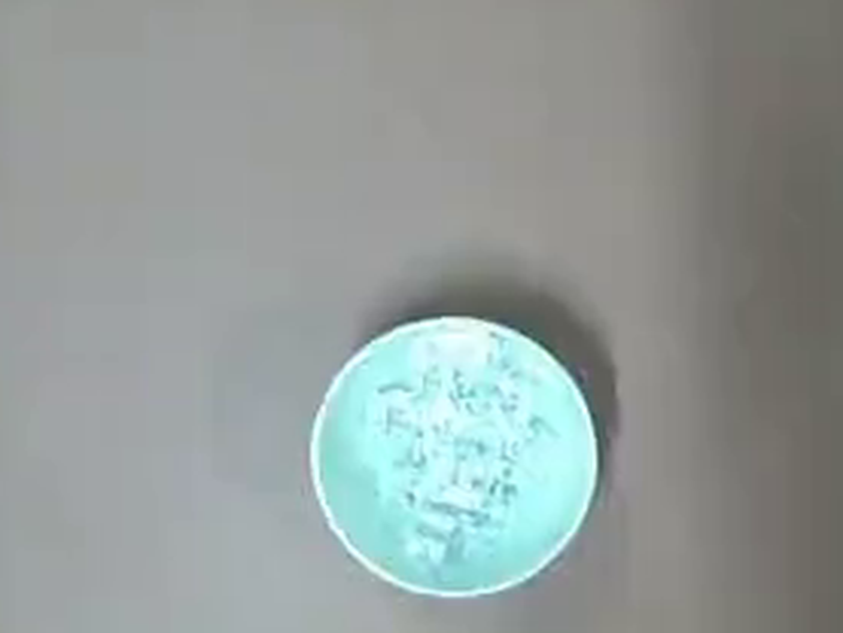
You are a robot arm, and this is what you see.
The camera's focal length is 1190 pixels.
[INFO] the small pale green bowl measured width: 13.7 centimetres
[INFO] camera range to the small pale green bowl: 59.4 centimetres
